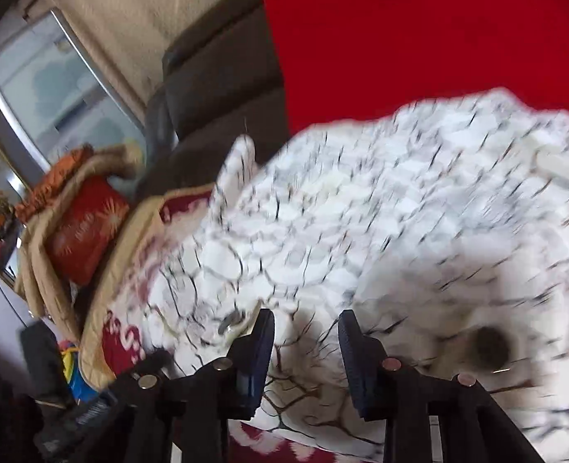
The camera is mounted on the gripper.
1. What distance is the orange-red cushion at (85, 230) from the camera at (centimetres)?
48.8 cm
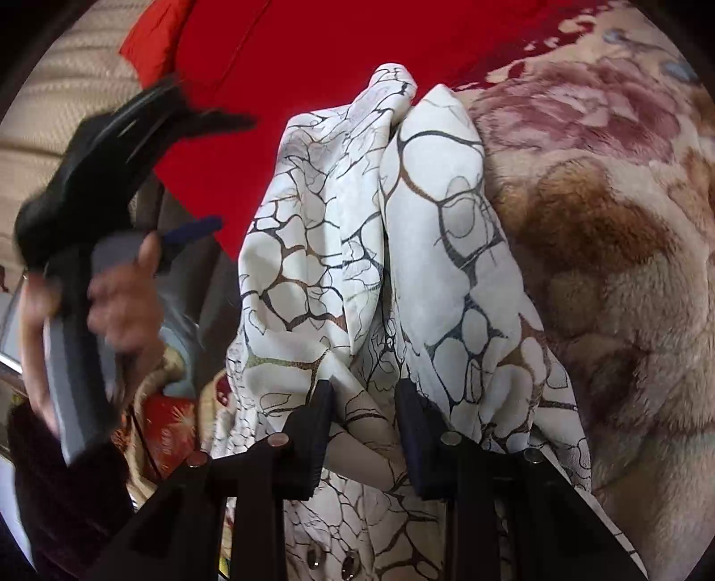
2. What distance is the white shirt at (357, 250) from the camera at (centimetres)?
12.2 cm
